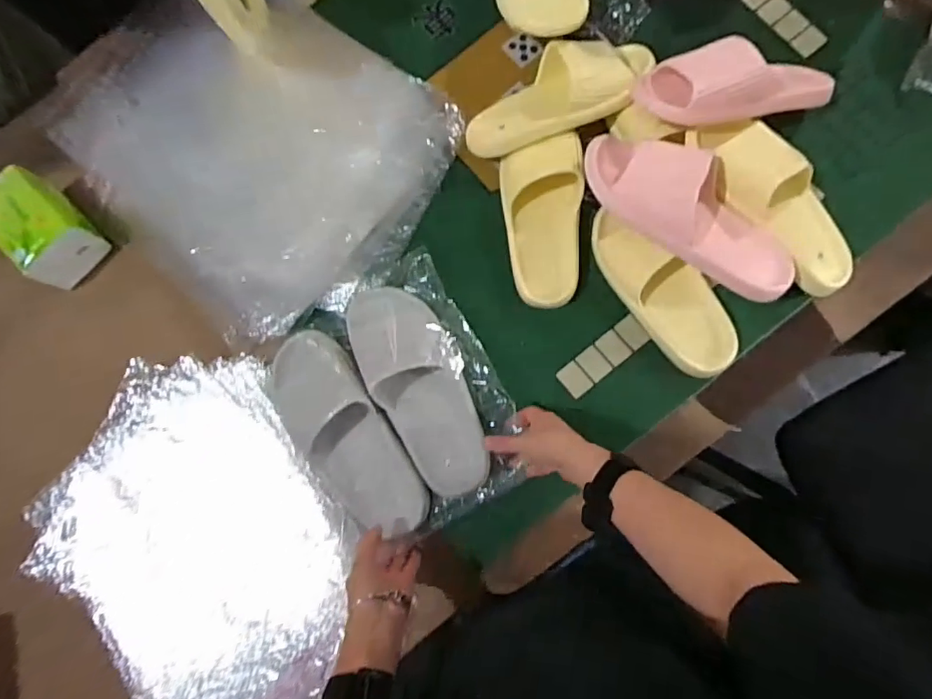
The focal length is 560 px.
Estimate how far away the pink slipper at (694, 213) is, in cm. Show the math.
Edges: (589, 143), (795, 277)
Physical span across the view ≈ 27.0 cm
Apparent span = √((795 - 589)² + (277 - 143)²) = 246 px
Depth = focal length × physical span / apparent span = 560 × 27.0 / 246 = 61.5 cm
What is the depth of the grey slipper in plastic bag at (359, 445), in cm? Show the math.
Edges: (286, 339), (402, 536)
Physical span across the view ≈ 27.1 cm
Apparent span = √((402 - 286)² + (536 - 339)²) = 229 px
Depth = focal length × physical span / apparent span = 560 × 27.1 / 229 = 66.3 cm
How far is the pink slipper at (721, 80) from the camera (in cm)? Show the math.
Edges: (637, 102), (822, 71)
Physical span across the view ≈ 21.3 cm
Apparent span = √((822 - 637)² + (102 - 71)²) = 188 px
Depth = focal length × physical span / apparent span = 560 × 21.3 / 188 = 63.4 cm
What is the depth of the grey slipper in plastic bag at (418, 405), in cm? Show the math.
Edges: (366, 290), (473, 490)
Physical span across the view ≈ 27.1 cm
Apparent span = √((473 - 366)² + (490 - 290)²) = 227 px
Depth = focal length × physical span / apparent span = 560 × 27.1 / 227 = 66.9 cm
